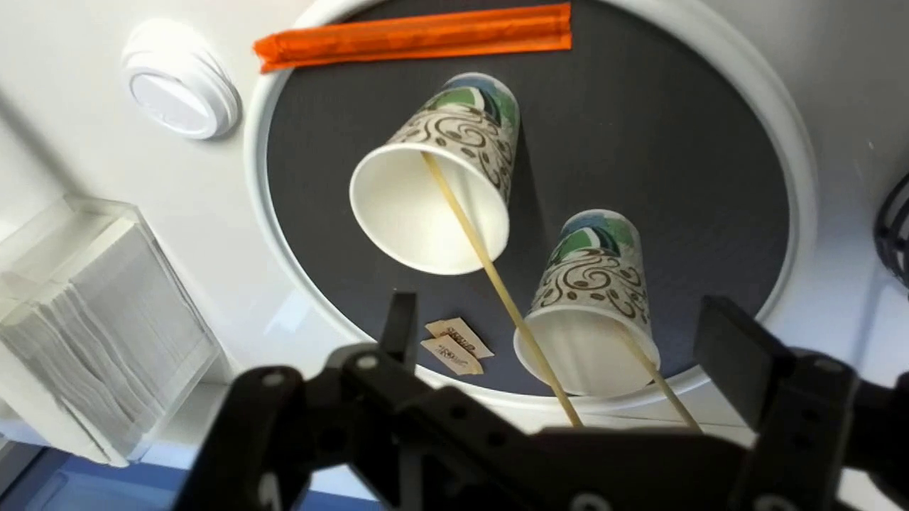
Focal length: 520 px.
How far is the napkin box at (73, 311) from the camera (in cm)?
60.2
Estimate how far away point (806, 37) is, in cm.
28.8
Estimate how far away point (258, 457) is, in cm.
8.5
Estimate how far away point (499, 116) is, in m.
0.31
